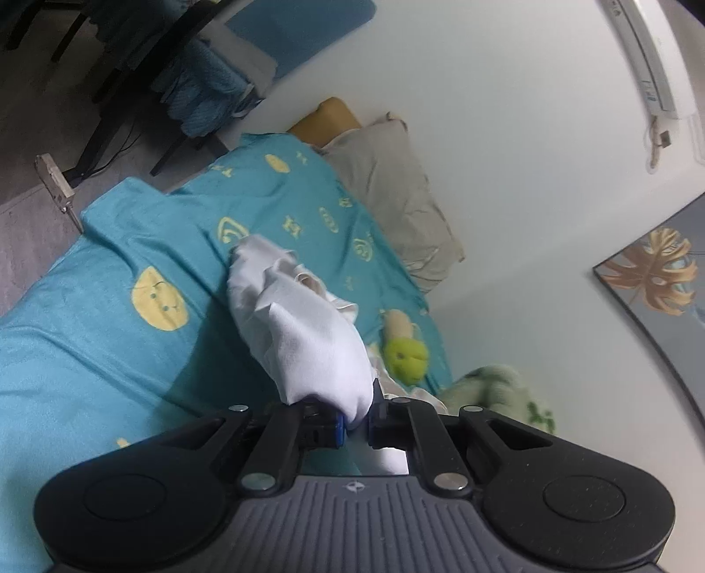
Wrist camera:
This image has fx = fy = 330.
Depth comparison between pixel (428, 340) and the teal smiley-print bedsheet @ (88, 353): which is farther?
pixel (428, 340)

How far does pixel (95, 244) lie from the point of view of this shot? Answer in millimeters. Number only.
272

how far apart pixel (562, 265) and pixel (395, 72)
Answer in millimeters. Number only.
1118

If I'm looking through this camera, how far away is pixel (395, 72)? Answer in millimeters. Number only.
1061

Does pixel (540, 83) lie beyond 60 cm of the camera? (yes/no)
yes

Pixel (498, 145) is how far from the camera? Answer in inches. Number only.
46.7

